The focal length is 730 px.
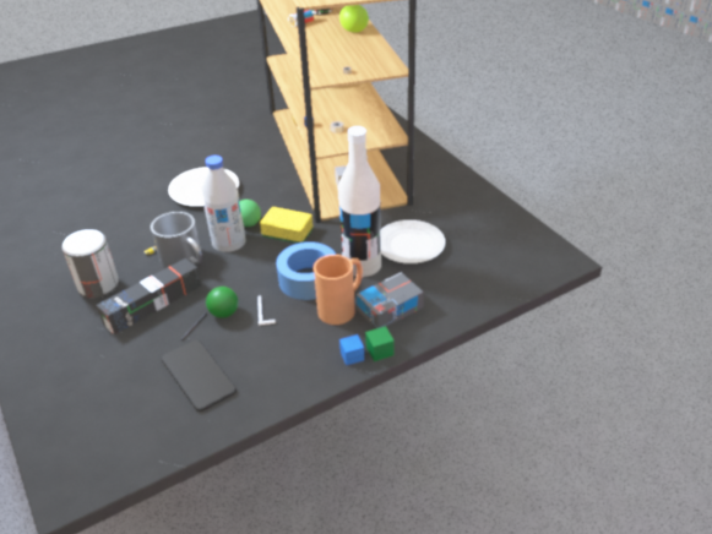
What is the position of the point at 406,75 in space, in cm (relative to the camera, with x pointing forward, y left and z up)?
(141.3, -9.8, 37.3)

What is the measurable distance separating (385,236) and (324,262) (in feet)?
0.76

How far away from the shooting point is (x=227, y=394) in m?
1.21

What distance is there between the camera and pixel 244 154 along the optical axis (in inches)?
70.57

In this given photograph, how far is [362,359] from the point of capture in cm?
125.8

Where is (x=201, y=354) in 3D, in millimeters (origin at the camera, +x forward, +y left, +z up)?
(1277, 263, -150)

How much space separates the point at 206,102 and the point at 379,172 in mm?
592

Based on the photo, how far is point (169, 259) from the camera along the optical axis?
4.734 feet

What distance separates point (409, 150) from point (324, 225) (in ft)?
0.80

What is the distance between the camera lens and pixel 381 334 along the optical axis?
1254mm

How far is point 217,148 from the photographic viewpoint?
5.965 ft

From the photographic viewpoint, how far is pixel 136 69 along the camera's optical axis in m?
2.18

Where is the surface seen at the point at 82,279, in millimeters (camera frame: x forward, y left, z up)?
(1378, 497, -23)

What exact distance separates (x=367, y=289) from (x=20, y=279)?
67.5cm

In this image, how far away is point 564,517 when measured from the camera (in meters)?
1.72

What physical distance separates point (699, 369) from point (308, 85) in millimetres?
1428

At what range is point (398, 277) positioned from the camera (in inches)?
53.63

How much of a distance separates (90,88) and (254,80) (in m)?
0.45
